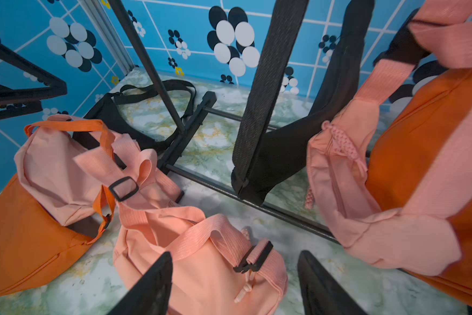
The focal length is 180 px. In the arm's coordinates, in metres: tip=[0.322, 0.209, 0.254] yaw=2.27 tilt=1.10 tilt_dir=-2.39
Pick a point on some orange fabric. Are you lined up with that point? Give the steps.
Orange fabric: at (406, 148)
Spot straight below the gripper: (243, 285)
Gap right in the image ≈ 0.244 m
Gap up in the image ≈ 0.154 m
Image right, in the arm's axes = (cos(yaw), sin(yaw)) = (cos(2.27), sin(2.27)) = (-0.644, 0.765)
Image up, in the arm's axes = (-sin(yaw), cos(yaw)) = (-0.765, -0.644)
Move = gap right × image right + gap up × image up = 0.244 × (-0.644, 0.765) + 0.154 × (-0.765, -0.644) = (-0.275, 0.087) m
New position = tip + move = (0.322, 0.209) + (-0.275, 0.087) = (0.047, 0.296) m
Distance to move = √((-0.275)² + 0.087²) = 0.288 m
Lined up (within 0.02 m)? 0.288 ≥ 0.02, so no
